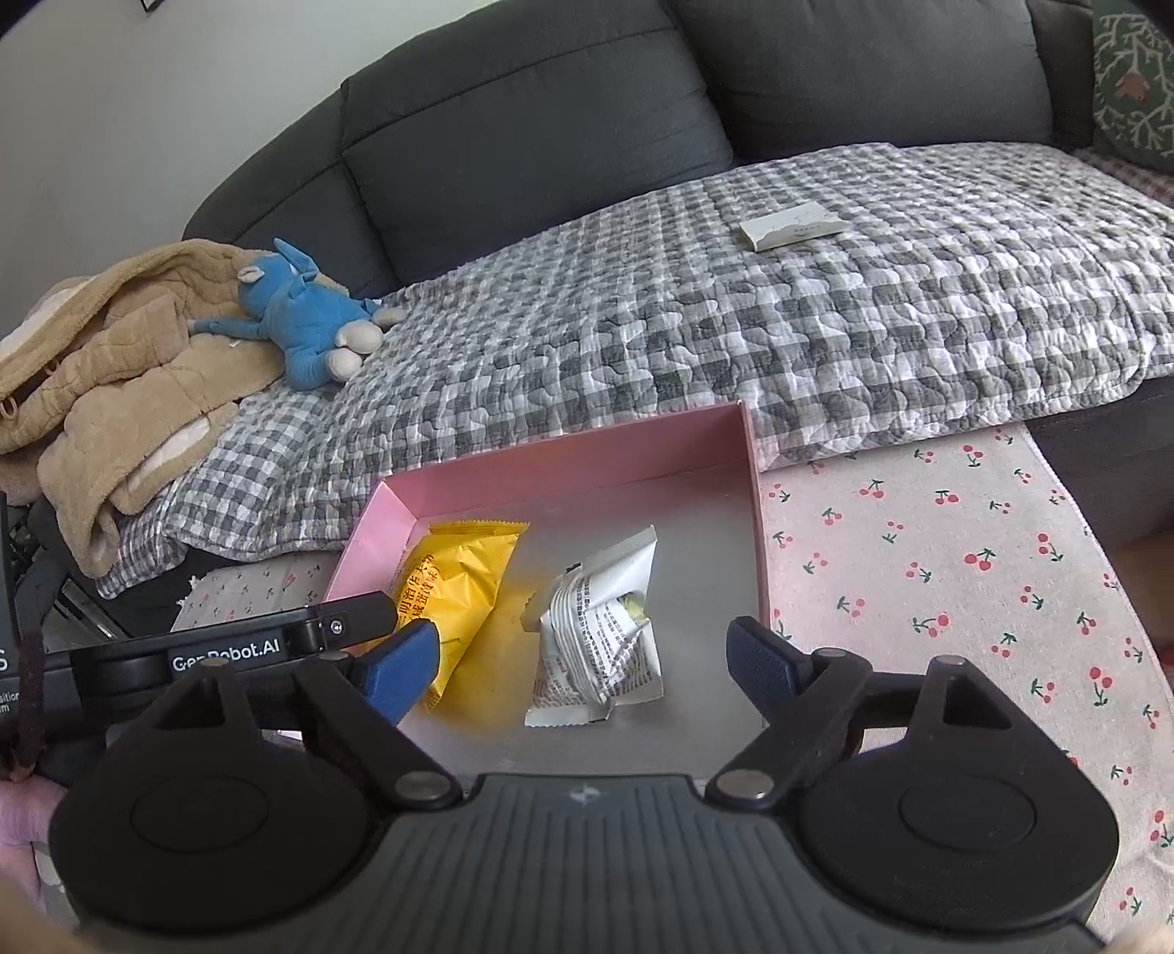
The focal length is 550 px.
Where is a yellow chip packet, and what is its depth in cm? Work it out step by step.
Pixel: (450, 577)
Endpoints: (400, 577), (485, 620)
Size in pixels = √((485 − 400)² + (620 − 577)²) = 95 px
True size ≈ 5.2 cm
Depth = focal length × true size ÷ size in pixels = 550 × 5.2 ÷ 95 = 30.1 cm
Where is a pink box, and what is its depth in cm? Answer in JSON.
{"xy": [679, 472], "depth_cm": 32.0}
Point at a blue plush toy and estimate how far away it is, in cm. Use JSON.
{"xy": [323, 332], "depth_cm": 66.3}
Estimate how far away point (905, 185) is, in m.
0.408
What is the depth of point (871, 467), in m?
0.285
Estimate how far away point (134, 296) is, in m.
0.675
